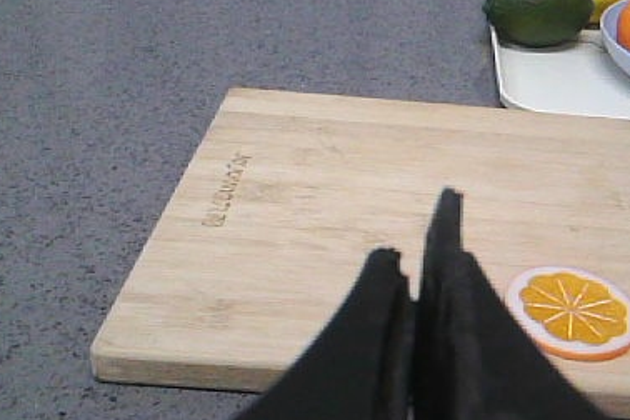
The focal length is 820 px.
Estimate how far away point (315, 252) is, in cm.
38.4
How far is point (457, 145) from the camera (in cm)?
48.4
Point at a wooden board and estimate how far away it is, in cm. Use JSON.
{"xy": [300, 180], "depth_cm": 43.7}
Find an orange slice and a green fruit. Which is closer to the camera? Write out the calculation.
Orange slice: pixel (579, 317), depth ≈ 35.2 cm
Green fruit: pixel (540, 5), depth ≈ 63.8 cm
Depths: 35.2 < 63.8
Closer to the camera: orange slice
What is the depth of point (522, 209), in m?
0.431
